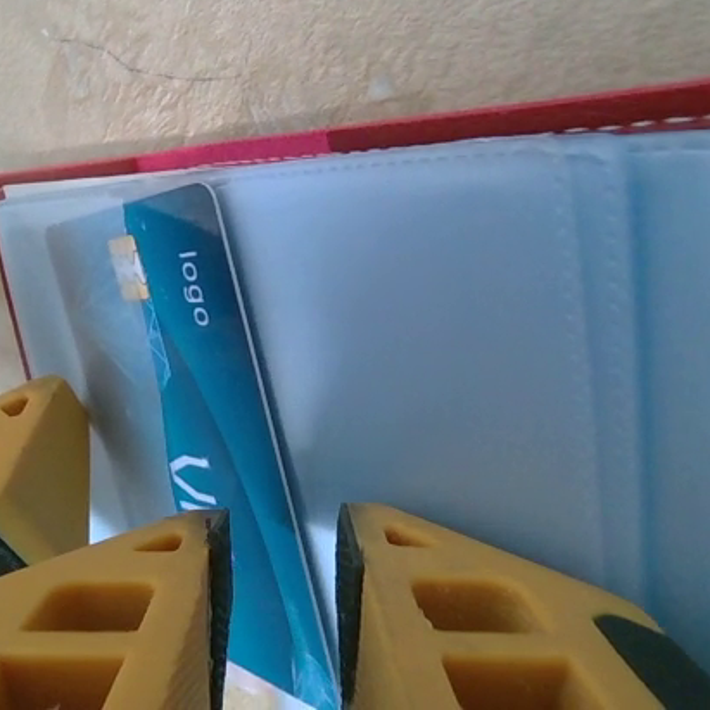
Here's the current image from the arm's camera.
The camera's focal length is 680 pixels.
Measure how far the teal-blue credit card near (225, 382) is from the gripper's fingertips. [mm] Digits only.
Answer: 25
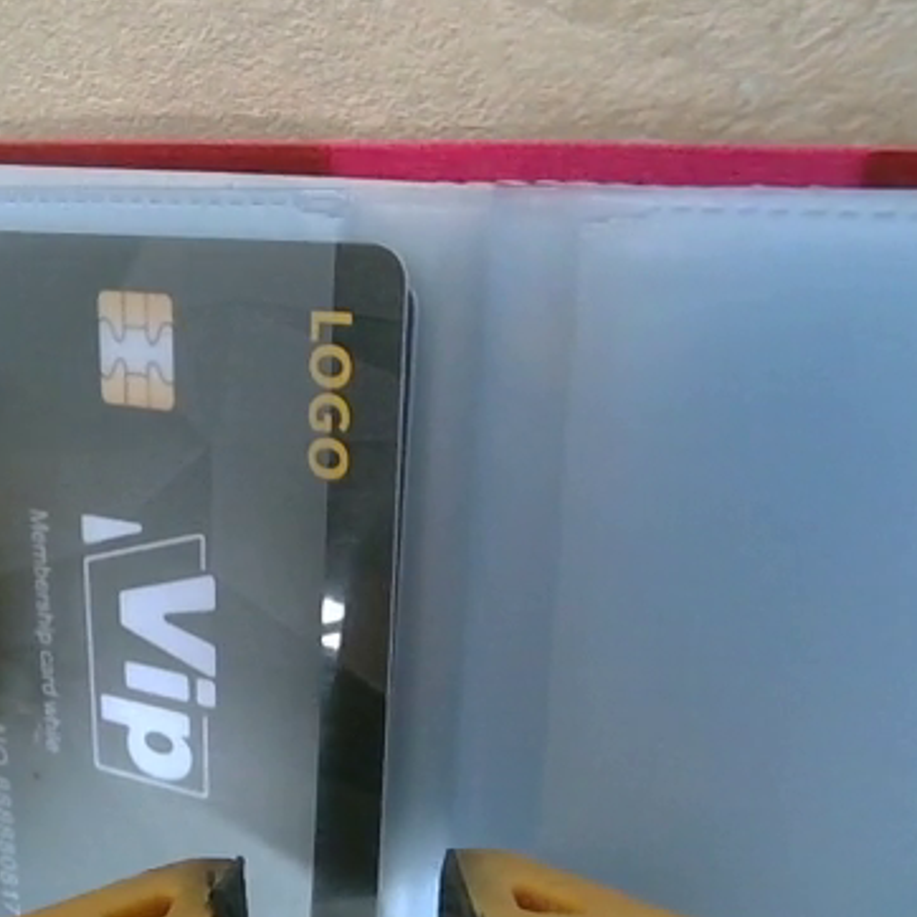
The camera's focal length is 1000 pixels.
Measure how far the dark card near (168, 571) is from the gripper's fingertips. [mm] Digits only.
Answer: 37
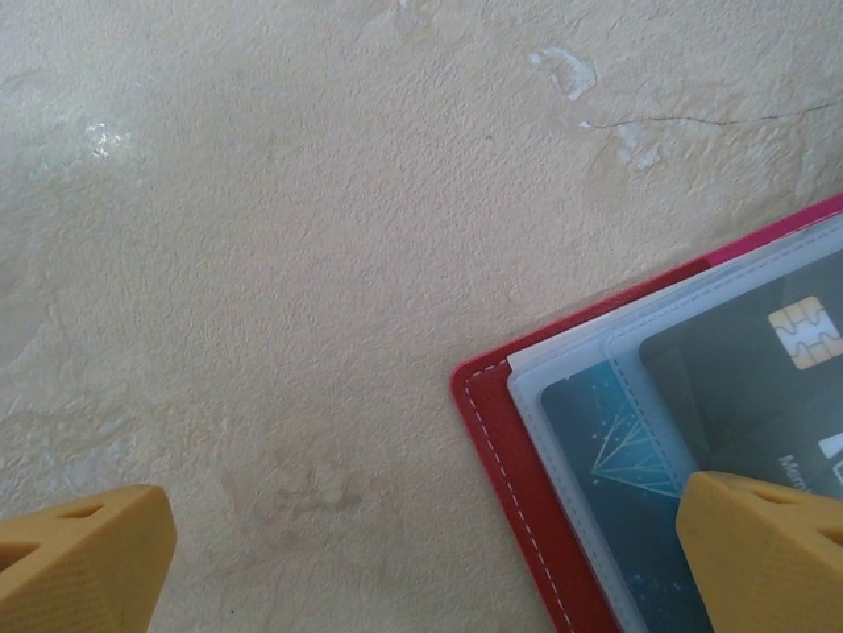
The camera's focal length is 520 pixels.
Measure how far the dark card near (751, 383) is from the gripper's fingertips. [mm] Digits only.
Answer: 63
